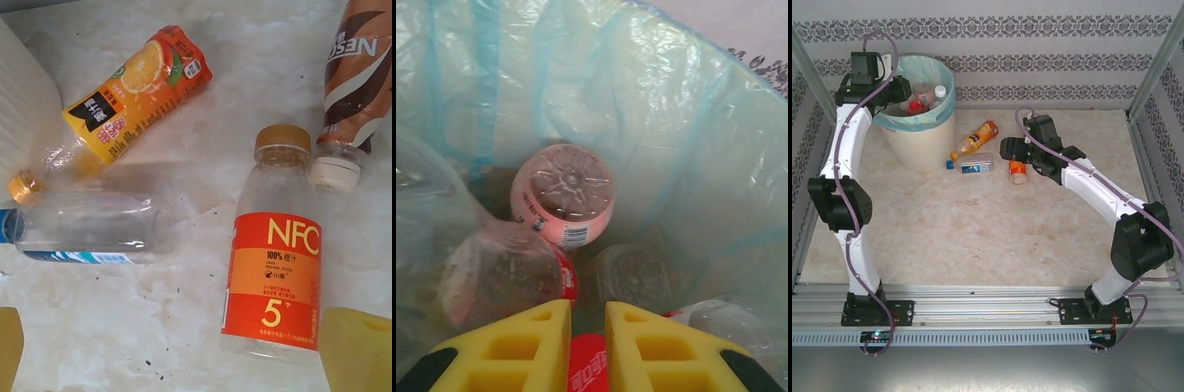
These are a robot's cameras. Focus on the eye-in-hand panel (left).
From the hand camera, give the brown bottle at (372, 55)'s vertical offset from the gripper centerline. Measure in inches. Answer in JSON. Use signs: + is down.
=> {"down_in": -1.9}
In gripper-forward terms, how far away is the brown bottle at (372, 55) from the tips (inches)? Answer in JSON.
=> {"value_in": 7.4}
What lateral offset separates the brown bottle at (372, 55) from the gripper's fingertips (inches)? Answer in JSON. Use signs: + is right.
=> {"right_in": 5.4}
